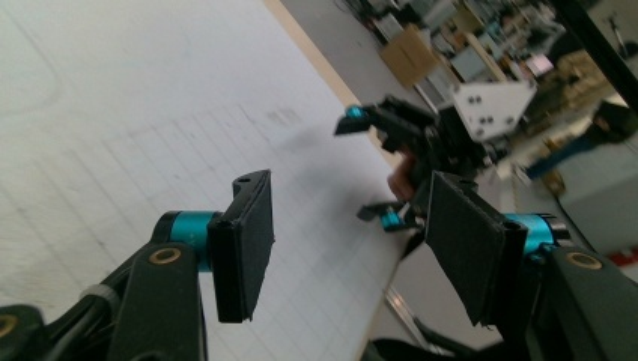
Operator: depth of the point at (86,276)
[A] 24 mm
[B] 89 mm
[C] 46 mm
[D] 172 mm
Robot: [D]
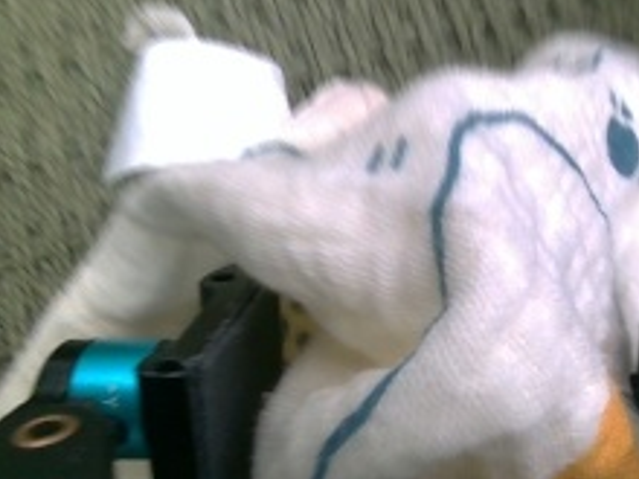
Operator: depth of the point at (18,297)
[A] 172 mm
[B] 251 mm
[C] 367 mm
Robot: [A]
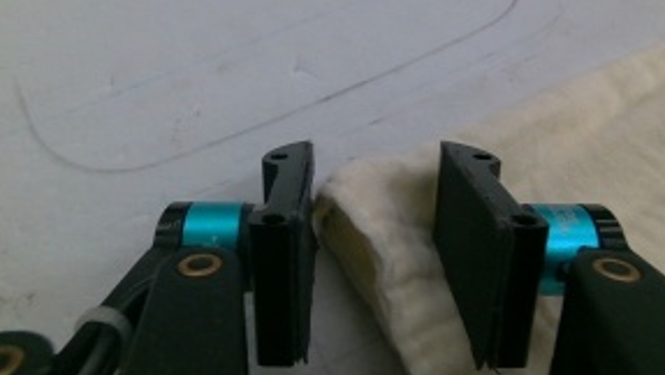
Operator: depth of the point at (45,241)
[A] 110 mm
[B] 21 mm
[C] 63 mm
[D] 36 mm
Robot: [A]
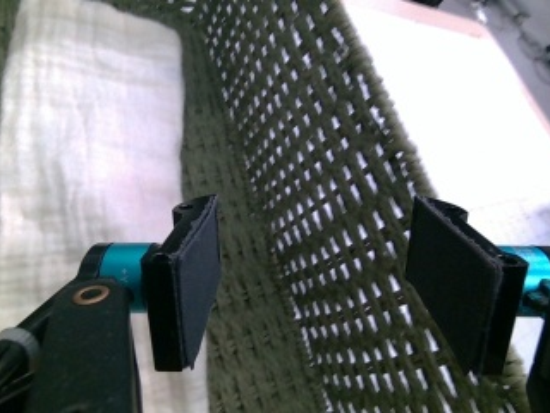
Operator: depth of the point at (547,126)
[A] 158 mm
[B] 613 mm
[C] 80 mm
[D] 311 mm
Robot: [B]
